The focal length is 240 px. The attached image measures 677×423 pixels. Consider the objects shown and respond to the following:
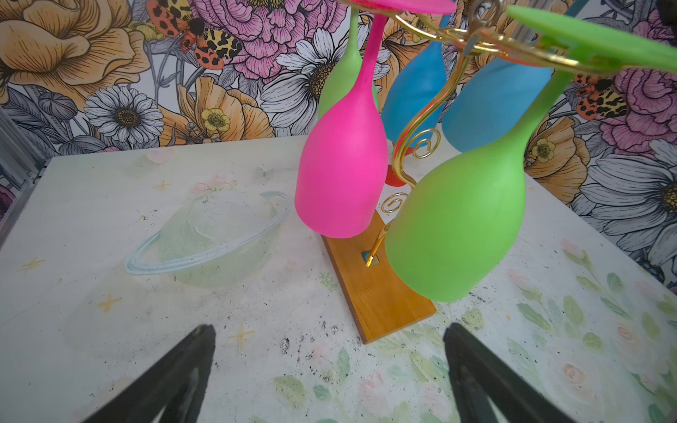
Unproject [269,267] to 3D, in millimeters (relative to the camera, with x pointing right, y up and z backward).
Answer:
(-99, -96, -386)

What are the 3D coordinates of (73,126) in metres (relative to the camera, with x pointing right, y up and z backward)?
(-0.513, 0.144, -0.476)

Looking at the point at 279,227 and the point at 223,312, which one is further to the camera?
the point at 279,227

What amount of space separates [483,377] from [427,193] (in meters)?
0.112

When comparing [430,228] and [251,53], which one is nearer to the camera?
[430,228]

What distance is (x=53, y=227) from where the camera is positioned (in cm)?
38.1

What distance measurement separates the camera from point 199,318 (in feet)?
1.065

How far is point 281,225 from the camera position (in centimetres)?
44.4

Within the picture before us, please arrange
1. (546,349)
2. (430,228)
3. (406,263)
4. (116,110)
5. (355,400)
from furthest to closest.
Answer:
(116,110) > (546,349) > (355,400) > (406,263) > (430,228)

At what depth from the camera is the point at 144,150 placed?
0.522 metres

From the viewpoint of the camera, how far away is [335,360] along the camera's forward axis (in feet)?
1.032

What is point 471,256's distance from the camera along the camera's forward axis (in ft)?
0.512

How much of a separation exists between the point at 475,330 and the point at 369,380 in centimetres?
18.7

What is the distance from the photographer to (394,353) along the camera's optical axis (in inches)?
12.99

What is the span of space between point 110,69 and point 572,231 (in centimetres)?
100.5

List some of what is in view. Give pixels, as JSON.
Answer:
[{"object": "clear bowl", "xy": [205, 238]}]

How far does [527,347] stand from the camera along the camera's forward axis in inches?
14.14

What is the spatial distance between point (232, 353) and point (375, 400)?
0.187m
